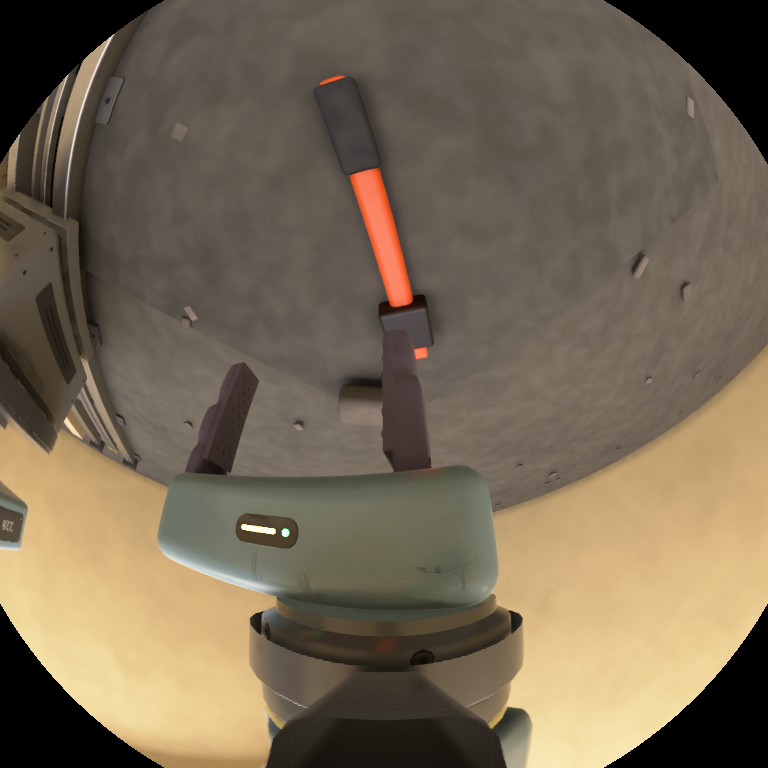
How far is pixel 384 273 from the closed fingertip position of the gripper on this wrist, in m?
0.161

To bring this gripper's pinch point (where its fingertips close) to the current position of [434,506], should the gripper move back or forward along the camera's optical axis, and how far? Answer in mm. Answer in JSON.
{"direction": "back", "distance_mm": 68}

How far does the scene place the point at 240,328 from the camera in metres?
0.314

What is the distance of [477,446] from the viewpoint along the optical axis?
0.595 metres

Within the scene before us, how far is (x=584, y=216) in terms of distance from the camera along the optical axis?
189 millimetres

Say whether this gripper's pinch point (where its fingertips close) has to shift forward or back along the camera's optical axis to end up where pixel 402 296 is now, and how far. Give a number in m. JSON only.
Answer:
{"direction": "forward", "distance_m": 0.151}

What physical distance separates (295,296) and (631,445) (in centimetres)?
121.9

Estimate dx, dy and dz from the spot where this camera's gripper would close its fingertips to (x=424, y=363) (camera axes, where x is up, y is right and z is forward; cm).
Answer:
(1.2, 5.6, 25.2)

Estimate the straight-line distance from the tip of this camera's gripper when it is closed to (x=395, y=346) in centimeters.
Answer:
1.5

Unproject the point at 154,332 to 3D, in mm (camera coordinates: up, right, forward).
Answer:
(83, -372, 313)

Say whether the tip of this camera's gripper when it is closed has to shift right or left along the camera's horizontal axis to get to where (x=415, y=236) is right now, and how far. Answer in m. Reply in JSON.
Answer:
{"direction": "right", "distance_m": 0.030}

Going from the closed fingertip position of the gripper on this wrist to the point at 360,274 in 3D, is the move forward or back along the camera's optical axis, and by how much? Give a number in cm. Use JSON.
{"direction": "forward", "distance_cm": 14.7}

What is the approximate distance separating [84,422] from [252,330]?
3.176ft

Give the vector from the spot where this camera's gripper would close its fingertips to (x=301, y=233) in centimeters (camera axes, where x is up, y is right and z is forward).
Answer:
(13.1, -8.2, 10.8)

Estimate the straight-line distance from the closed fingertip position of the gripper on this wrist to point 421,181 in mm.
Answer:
181

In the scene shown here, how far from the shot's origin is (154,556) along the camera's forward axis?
2.835 ft

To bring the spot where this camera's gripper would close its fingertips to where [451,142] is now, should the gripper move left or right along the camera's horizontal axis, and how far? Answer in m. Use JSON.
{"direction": "right", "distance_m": 0.057}

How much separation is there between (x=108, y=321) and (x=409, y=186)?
0.522 metres

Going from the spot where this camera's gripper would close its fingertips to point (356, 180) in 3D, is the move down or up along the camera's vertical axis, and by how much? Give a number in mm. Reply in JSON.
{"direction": "up", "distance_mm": 153}

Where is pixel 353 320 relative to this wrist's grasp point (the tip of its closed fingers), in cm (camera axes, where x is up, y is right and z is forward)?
(5.9, -3.7, 19.4)
